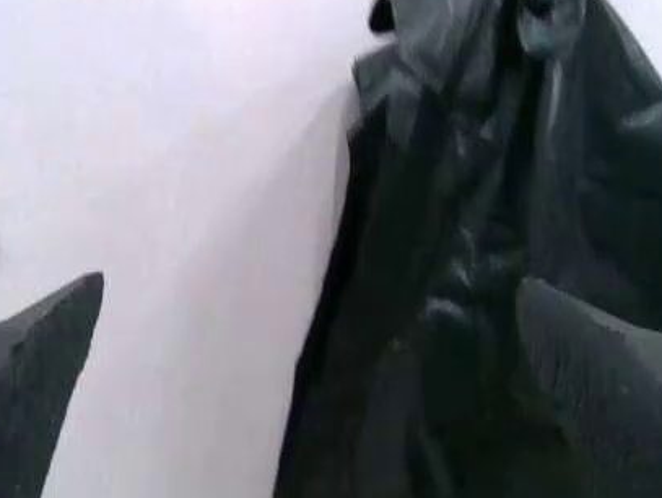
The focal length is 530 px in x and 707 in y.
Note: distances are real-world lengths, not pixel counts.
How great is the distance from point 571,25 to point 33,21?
14.78 inches

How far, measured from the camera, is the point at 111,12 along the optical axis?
1.193 feet

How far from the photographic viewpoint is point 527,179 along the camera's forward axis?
1.294 feet

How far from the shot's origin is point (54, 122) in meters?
0.359

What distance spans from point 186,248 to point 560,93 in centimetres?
27.8

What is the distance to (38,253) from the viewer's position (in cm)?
35.9

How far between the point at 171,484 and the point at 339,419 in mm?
143

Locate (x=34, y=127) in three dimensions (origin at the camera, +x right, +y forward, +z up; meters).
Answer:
(-0.211, 0.356, 0.065)

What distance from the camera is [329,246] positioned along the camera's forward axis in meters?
0.411

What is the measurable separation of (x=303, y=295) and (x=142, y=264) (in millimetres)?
123

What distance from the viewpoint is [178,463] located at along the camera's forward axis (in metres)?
0.388

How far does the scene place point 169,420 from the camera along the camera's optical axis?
0.385 m

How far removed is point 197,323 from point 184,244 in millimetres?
45

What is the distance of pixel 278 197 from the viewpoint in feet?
1.308

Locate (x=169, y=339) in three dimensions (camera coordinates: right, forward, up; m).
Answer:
(-0.121, 0.383, -0.051)

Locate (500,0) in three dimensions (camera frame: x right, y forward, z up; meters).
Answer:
(0.110, 0.374, 0.123)

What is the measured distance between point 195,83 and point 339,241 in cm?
14.2

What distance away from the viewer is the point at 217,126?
385 millimetres
